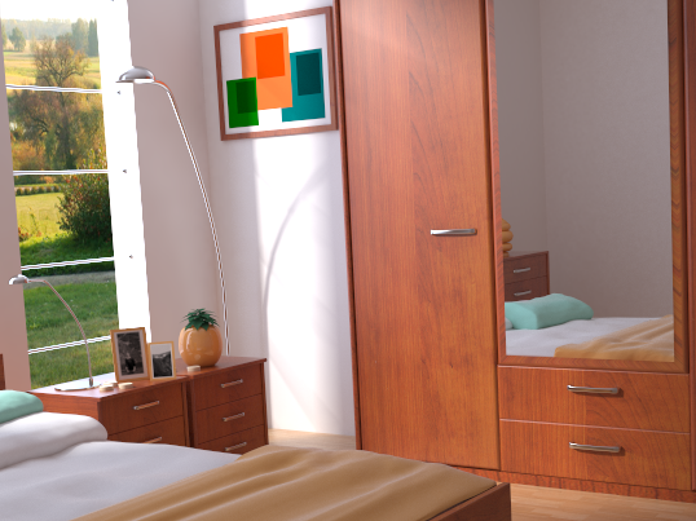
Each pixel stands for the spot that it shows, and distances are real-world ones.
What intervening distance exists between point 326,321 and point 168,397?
44.0 inches

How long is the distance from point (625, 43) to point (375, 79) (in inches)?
37.4

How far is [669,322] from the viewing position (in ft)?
12.2

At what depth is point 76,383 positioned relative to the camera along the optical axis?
4085 millimetres

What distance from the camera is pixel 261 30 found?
511cm

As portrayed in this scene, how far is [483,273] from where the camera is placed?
4.08 meters

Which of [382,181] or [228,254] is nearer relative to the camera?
[382,181]

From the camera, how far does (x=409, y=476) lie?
9.53 feet

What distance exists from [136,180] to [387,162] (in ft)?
4.21

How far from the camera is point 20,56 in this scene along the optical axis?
654 centimetres

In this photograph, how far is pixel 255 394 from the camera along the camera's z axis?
14.8 ft

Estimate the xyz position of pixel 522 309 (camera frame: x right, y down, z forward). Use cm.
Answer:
(60, 17, 400)

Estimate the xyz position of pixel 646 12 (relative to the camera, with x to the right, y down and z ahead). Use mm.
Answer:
(938, -780, 3682)

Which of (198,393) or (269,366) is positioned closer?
(198,393)

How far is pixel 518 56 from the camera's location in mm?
3938

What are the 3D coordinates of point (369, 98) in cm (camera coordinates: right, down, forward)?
(8, -60, 429)

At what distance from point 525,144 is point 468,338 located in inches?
28.3

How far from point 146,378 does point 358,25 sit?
1514 millimetres

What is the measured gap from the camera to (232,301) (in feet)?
17.5

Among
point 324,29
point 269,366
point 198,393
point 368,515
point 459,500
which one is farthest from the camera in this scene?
point 269,366

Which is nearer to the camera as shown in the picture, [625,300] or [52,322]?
[625,300]

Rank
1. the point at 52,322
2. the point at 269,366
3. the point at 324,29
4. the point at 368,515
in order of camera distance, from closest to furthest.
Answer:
the point at 368,515
the point at 324,29
the point at 269,366
the point at 52,322

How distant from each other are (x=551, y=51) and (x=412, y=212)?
77cm
